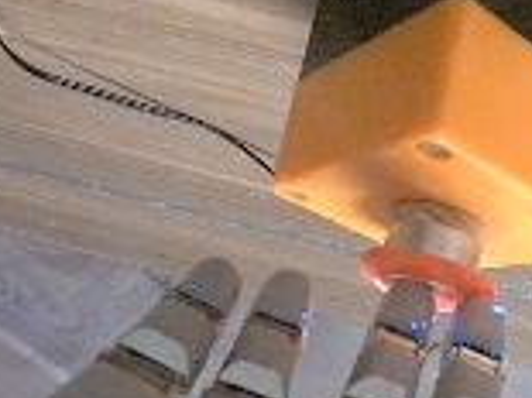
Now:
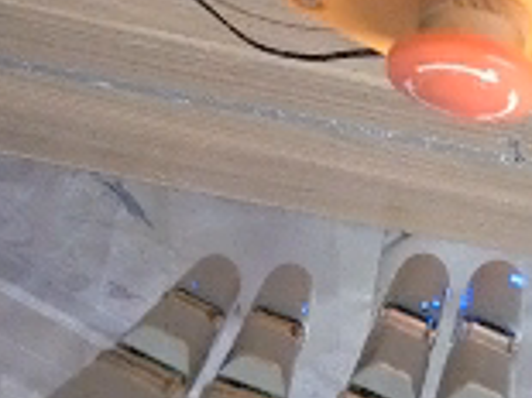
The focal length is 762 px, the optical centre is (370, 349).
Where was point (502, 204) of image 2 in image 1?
[529, 330]
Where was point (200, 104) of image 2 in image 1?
[249, 228]
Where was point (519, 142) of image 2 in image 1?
out of view
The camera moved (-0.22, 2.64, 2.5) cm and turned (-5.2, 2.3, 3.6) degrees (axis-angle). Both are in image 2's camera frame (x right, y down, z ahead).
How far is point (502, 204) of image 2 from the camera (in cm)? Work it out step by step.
Match in image 1: (529, 330)
Lens distortion: small, but non-square pixels can throw off triangulation
Depth ≈ 58.7 cm
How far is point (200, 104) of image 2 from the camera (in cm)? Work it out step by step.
Match in image 1: (249, 228)
Lens distortion: small, but non-square pixels can throw off triangulation
Depth ≈ 48.9 cm
